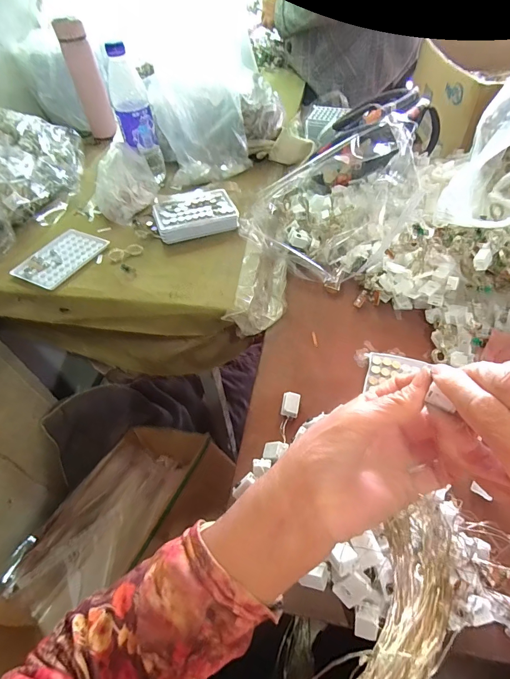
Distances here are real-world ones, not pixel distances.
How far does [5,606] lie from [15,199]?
730 millimetres

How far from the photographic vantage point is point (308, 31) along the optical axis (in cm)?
108.8

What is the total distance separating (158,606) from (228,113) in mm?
776

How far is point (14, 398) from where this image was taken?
692 mm

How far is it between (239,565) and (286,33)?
143.0cm

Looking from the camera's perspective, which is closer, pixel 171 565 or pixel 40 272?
pixel 171 565

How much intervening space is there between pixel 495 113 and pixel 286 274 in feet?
1.34

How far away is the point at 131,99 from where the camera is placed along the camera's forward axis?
2.197 feet

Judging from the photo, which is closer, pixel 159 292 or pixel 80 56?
pixel 159 292

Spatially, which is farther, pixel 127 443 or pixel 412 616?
pixel 127 443

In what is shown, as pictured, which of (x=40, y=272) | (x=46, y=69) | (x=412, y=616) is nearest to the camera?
(x=412, y=616)

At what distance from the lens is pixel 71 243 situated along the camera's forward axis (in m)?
0.63

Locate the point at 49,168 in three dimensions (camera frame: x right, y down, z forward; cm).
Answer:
(-41.7, -34.7, 74.4)

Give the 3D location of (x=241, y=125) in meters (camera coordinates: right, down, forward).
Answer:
(-0.026, -0.432, 0.736)

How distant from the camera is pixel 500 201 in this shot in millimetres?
526

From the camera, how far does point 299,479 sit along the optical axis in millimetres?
208

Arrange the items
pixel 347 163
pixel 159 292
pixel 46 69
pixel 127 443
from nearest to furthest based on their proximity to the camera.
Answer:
pixel 159 292, pixel 347 163, pixel 127 443, pixel 46 69

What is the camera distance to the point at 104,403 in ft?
2.79

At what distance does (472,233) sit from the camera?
51.9 cm

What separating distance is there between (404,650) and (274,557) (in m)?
0.07

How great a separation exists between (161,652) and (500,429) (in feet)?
0.72

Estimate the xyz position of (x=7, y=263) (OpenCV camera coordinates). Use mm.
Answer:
(-419, -129, 620)

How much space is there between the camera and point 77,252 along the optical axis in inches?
24.29
